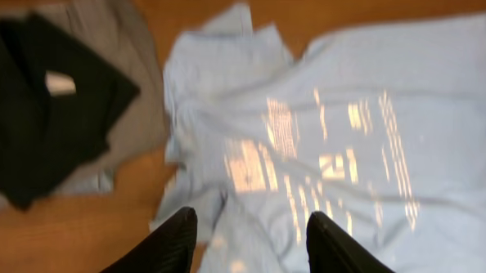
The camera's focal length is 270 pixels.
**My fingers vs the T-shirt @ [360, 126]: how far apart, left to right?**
It's 18.8 centimeters right.

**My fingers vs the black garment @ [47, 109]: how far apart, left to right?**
It's 25.1 centimeters left.

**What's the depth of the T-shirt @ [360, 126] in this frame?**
Approximately 47.1 centimeters.

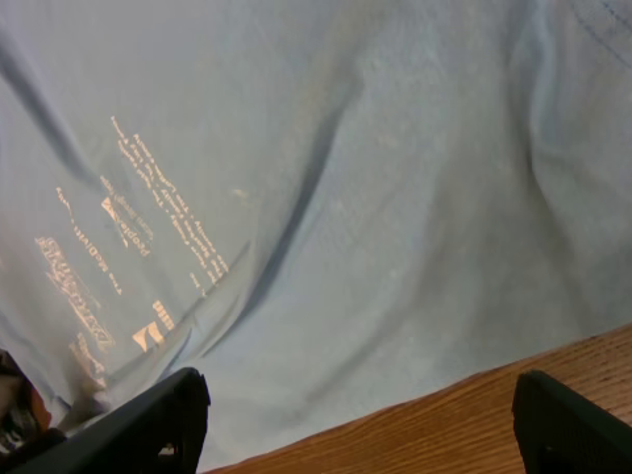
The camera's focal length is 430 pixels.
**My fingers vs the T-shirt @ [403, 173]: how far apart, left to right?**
It's 1.7 centimeters right.

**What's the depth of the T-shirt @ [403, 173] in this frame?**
Approximately 17.3 centimeters.

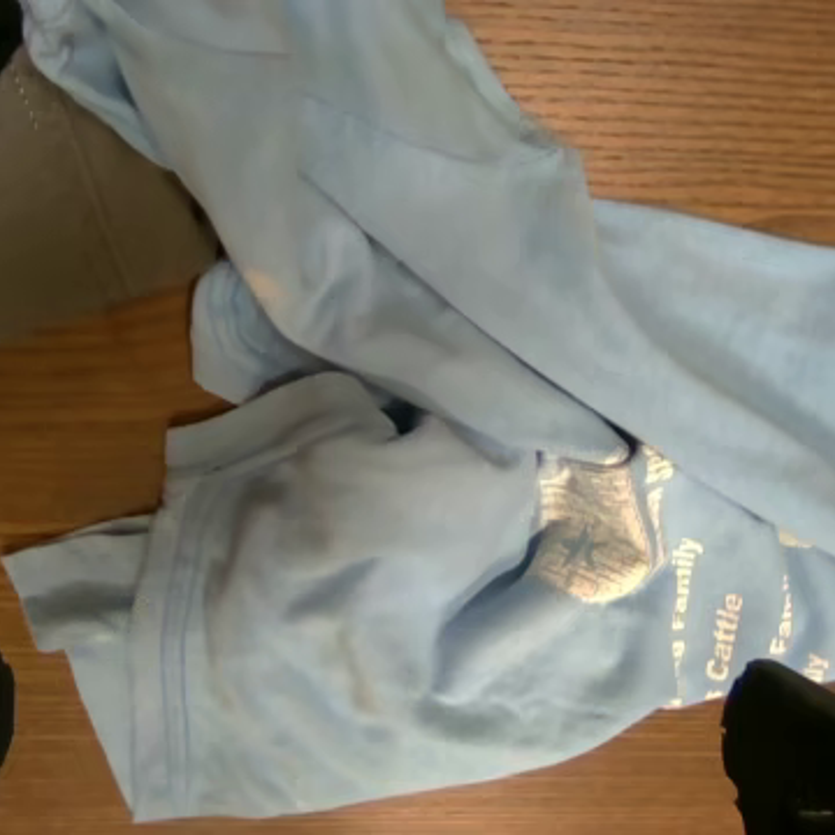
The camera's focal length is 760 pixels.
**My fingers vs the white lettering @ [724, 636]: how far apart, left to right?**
It's 15.1 centimeters right.

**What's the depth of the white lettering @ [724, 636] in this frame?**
Approximately 32.1 centimeters.

